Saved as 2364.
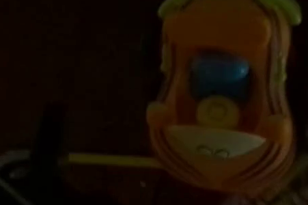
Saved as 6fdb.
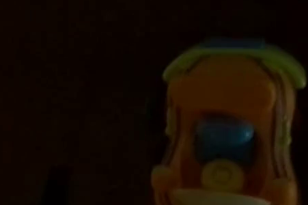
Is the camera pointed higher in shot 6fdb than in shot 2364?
Yes.
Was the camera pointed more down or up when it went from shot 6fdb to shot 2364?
Down.
